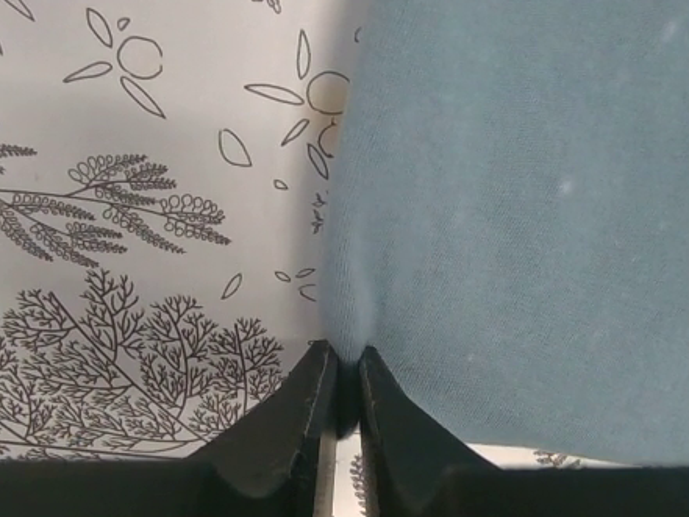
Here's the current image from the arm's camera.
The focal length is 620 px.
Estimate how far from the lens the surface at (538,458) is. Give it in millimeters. That's 163 millimeters.
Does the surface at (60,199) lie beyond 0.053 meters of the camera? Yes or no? Yes
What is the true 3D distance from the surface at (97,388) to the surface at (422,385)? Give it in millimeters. It comes to 78 millimeters.
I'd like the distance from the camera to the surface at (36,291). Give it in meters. Close to 0.134 meters.
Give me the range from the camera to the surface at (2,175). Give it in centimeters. It's 12.3 centimeters away.
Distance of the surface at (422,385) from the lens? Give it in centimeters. It's roughly 14.8 centimeters from the lens.
